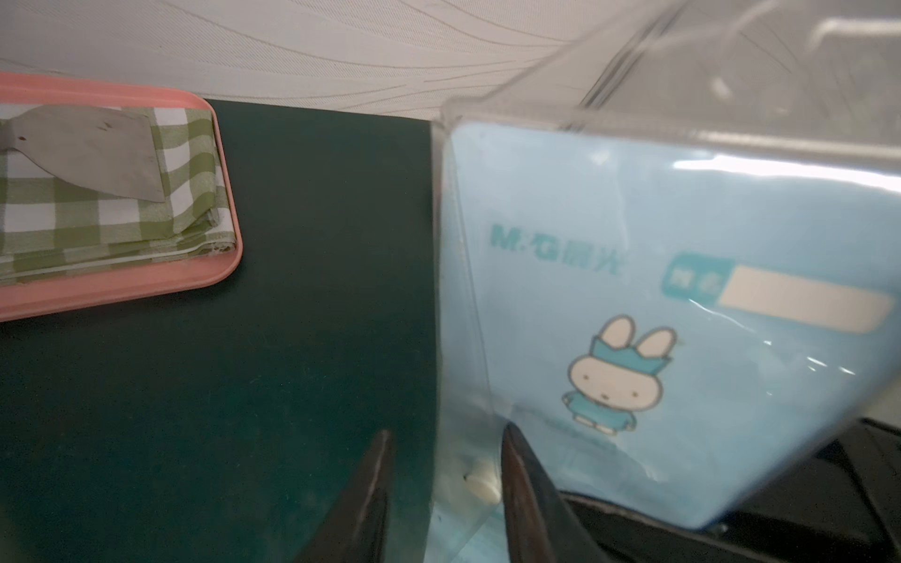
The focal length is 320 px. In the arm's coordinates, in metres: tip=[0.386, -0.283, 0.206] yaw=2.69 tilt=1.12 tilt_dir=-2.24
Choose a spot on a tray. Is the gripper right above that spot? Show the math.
Tray: pixel (148, 286)
Where the gripper would land: (343, 483)
Gap right in the picture: about -0.170 m
Gap up in the picture: about 0.117 m
Picture right, in the arm's axes = (cos(yaw), sin(yaw)) = (cos(2.69), sin(2.69)) = (-0.900, 0.436)
Picture up, in the arm's axes = (-sin(yaw), cos(yaw)) = (-0.436, -0.900)
Move = gap right * picture right + gap up * picture up = -0.170 * (-0.900, 0.436) + 0.117 * (-0.436, -0.900) = (0.102, -0.179) m
Goal = tip + move = (0.386, -0.283) + (0.102, -0.179) = (0.488, -0.462) m
Distance to move = sqrt(0.102^2 + (-0.179)^2) = 0.206 m
Lined up (within 0.02 m)? 0.206 >= 0.02, so no
